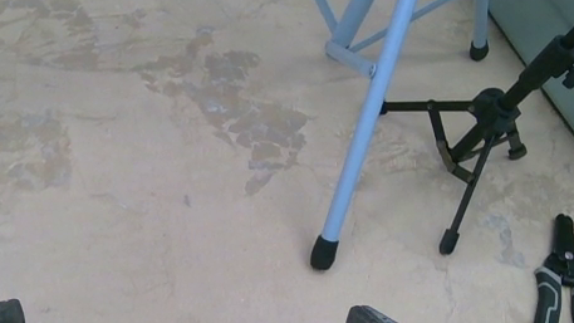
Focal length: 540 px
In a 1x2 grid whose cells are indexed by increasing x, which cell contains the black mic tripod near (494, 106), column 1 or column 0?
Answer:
column 1
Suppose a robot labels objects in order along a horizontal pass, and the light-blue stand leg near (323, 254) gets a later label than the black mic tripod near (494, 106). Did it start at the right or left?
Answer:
right
